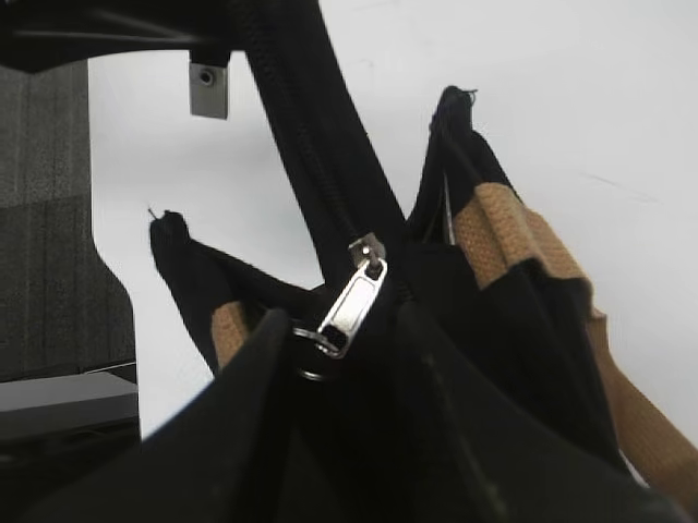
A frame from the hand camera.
> To grab the bag at (425,387), do I steer left or right?
right
> What's the camera depth reading for the bag at (425,387), in centimetres? Leave out the unit.
9.1
